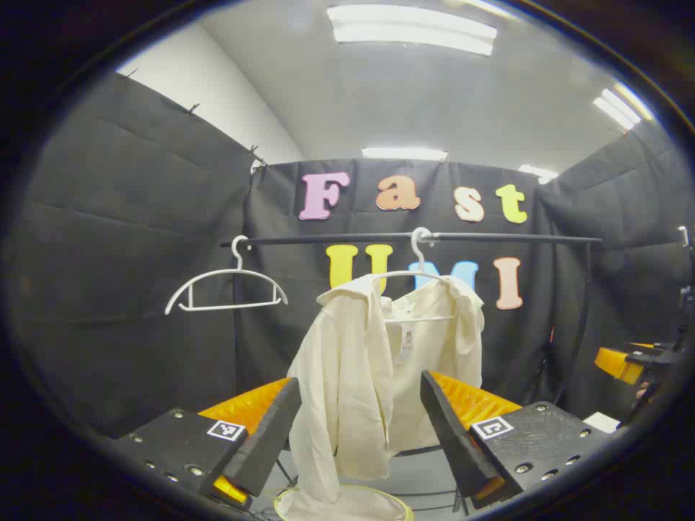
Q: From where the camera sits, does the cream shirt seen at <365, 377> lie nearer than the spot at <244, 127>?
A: yes
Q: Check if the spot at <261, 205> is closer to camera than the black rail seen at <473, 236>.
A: no
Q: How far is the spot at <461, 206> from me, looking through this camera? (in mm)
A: approximately 1144 millimeters
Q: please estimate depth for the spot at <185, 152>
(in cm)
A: approximately 87.1 centimeters
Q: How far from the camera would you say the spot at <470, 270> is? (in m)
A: approximately 1.035 meters
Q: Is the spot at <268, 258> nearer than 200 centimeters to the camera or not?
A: yes
